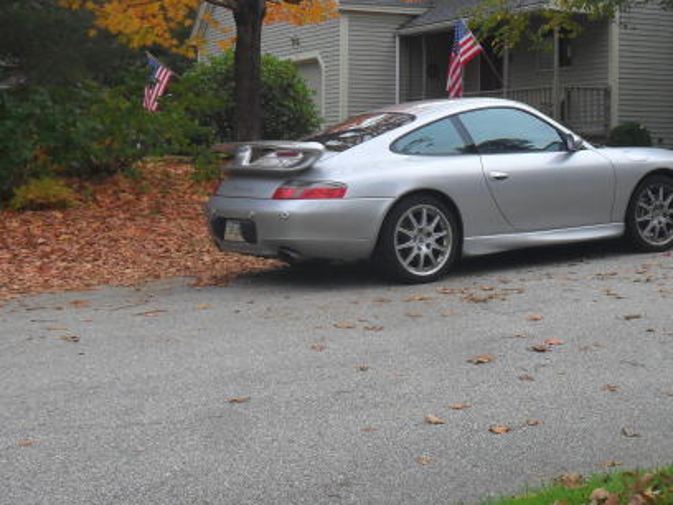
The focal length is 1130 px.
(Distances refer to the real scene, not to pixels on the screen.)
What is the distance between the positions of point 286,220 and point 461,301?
159cm

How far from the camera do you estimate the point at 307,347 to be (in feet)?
24.0

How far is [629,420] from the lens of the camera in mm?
5464

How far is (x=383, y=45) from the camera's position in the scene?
92.2ft

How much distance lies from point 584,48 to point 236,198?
711 inches

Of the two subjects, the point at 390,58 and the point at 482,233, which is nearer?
the point at 482,233

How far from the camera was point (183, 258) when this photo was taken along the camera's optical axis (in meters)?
12.0

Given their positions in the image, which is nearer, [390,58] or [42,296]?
[42,296]

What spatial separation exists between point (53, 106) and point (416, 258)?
784 centimetres

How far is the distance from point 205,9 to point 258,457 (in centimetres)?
2815

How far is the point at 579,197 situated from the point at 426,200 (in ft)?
5.45

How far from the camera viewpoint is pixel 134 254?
1223cm

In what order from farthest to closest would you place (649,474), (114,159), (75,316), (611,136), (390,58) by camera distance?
(390,58)
(611,136)
(114,159)
(75,316)
(649,474)

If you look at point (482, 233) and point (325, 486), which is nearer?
point (325, 486)

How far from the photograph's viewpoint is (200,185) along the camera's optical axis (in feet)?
55.6

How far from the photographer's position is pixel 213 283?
1023 cm

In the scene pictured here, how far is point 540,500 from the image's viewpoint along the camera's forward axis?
4.01 meters

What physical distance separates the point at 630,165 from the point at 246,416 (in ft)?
20.0

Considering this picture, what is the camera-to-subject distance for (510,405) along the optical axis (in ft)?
19.1

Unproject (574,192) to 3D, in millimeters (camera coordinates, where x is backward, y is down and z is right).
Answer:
(-10348, -553, 2188)

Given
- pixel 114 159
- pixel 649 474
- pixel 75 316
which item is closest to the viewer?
pixel 649 474

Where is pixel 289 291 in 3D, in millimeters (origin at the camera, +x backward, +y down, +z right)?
(-9575, 326, -396)

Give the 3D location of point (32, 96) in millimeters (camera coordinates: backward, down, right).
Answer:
(-15451, -2127, -4150)
